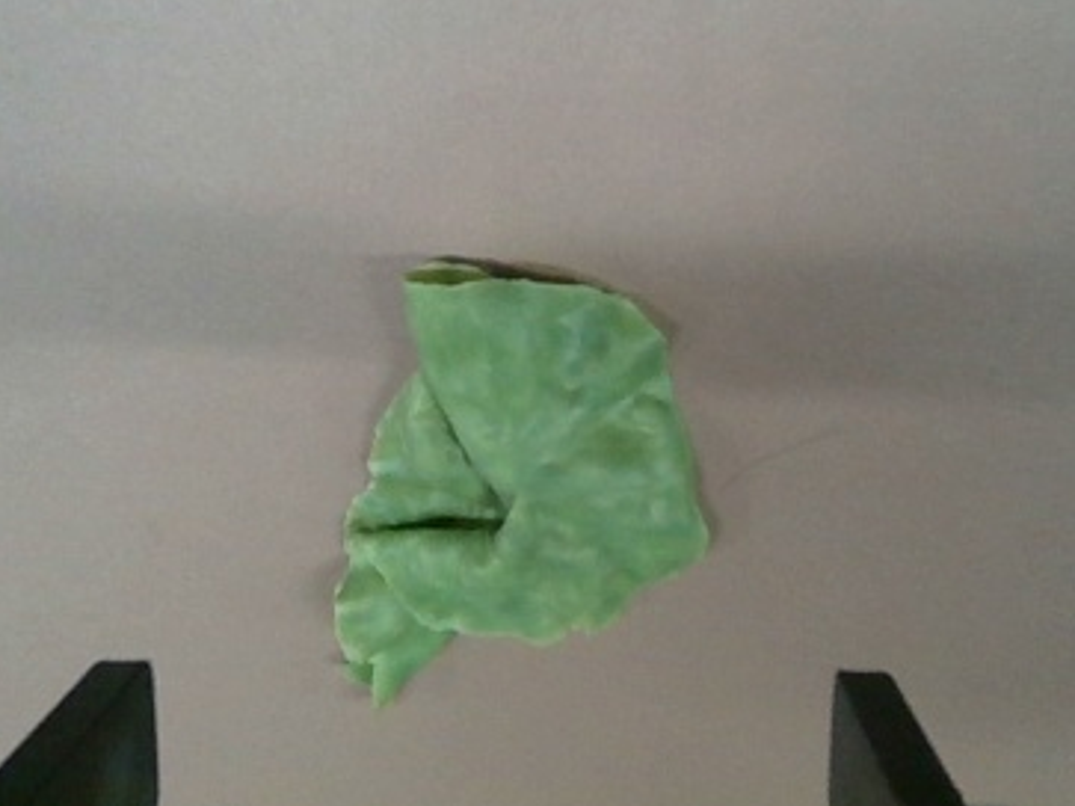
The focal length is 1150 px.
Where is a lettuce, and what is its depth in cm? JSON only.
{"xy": [525, 493], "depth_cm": 28.4}
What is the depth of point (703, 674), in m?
0.305
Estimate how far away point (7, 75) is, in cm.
26.4
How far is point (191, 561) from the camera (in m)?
0.306
